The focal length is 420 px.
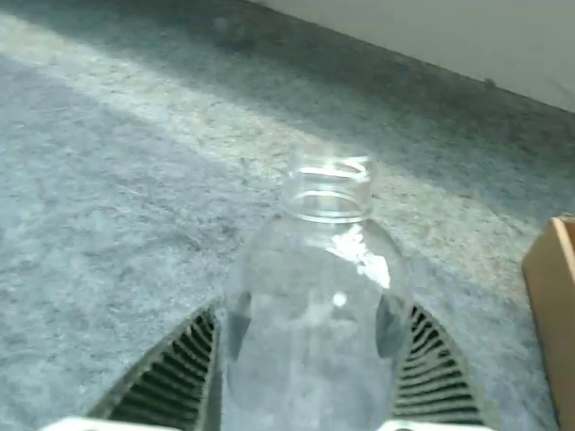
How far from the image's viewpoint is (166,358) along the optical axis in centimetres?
9.4

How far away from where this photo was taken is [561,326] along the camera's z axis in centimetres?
20.7

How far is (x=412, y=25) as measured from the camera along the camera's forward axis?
0.405 meters

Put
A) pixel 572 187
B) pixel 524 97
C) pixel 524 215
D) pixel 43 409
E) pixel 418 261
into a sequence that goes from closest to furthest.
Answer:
pixel 43 409, pixel 418 261, pixel 524 215, pixel 572 187, pixel 524 97

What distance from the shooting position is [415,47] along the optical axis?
417mm

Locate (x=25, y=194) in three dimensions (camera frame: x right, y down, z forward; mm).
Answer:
(-153, -12, 254)

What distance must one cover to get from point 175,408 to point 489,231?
0.248m

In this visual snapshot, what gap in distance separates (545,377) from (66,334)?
0.236 m

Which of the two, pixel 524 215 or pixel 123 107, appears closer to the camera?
pixel 524 215

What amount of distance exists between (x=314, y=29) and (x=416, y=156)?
19.9cm

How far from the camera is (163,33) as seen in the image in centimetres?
39.7

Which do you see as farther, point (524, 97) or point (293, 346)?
point (524, 97)

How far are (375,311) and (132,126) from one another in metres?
0.259

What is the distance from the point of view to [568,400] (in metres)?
0.191

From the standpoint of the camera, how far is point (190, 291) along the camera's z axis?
8.82 inches

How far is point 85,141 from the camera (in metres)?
0.290

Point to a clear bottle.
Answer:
[312,265]

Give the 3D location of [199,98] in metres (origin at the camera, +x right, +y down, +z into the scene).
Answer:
(-0.069, -0.092, 0.337)
